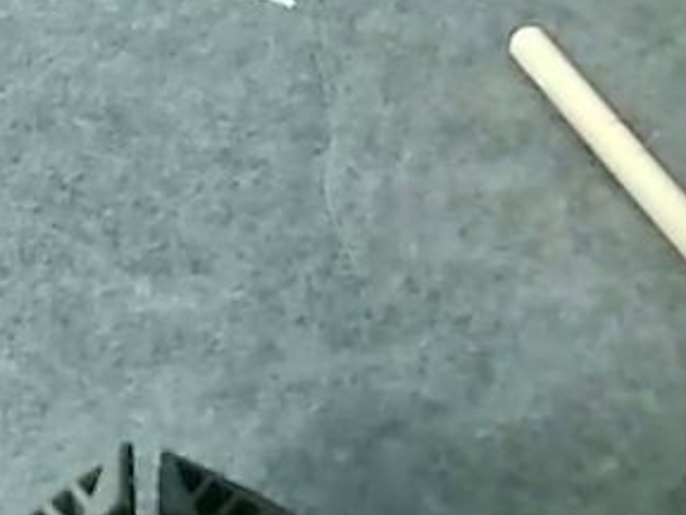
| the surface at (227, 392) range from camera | 16.2 cm. |
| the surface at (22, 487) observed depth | 16.1 cm. |
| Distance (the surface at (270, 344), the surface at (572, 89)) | 5.9 cm. |
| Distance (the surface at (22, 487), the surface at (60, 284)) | 3.3 cm. |
